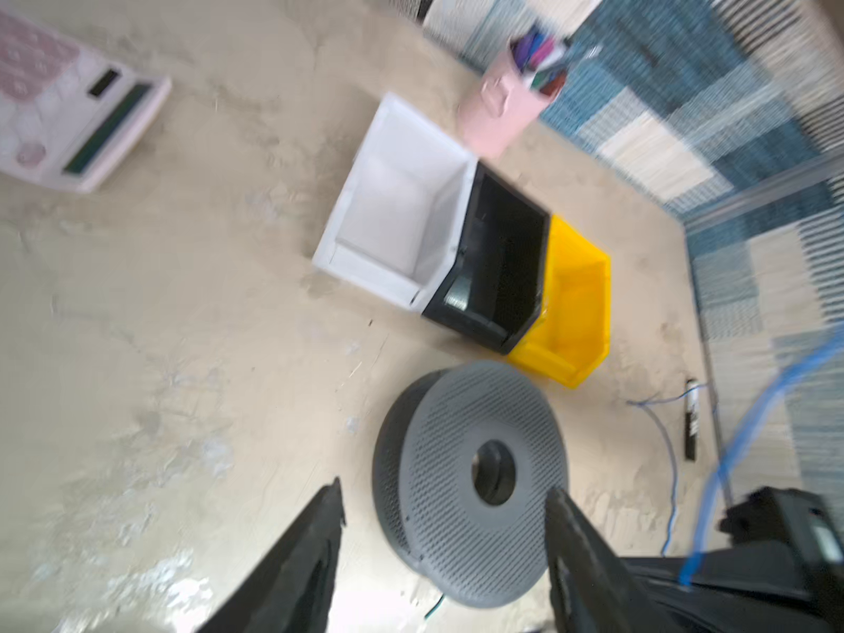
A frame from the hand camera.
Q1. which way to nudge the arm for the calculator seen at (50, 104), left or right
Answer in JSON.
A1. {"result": "left"}

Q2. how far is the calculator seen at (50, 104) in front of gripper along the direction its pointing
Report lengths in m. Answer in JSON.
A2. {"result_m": 0.243}

